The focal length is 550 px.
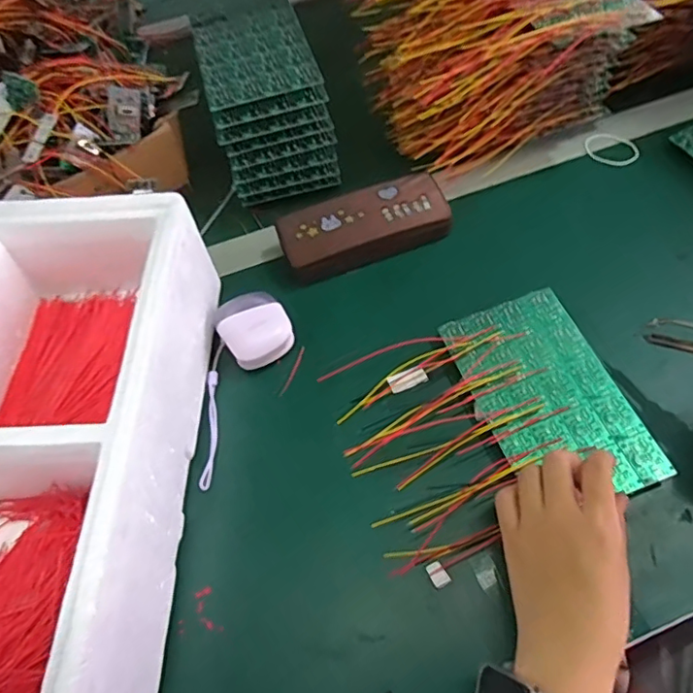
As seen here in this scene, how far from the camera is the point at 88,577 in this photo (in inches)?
11.08

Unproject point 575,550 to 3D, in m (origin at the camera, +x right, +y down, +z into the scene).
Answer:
(0.130, 0.116, 0.303)

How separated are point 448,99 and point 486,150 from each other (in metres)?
0.098

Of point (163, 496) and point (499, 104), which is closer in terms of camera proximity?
point (163, 496)

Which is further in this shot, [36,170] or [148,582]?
[36,170]

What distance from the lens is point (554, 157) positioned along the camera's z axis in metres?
0.563

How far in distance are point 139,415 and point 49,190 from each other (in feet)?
0.887

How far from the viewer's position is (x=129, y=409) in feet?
1.092

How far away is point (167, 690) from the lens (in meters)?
0.346

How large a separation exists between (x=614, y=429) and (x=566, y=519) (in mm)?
109

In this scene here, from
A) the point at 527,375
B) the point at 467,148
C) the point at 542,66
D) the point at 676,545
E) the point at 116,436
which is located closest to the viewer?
the point at 116,436

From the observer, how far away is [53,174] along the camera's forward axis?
503 mm

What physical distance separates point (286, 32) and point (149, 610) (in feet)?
1.677

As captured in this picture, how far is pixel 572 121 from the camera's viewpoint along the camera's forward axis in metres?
0.567

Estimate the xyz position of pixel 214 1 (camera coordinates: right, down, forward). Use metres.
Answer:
(-0.206, -0.544, 0.907)

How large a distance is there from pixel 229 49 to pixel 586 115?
36.3 centimetres

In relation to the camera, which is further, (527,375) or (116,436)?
(527,375)

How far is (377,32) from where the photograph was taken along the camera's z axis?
0.539 m

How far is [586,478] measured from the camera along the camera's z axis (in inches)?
12.69

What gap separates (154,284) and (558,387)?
30.0cm

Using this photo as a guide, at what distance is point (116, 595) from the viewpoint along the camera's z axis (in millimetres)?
293

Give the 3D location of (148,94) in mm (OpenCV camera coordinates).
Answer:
(-179, -227, 519)

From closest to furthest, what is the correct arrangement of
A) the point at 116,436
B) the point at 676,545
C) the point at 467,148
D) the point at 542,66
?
the point at 116,436 → the point at 676,545 → the point at 542,66 → the point at 467,148
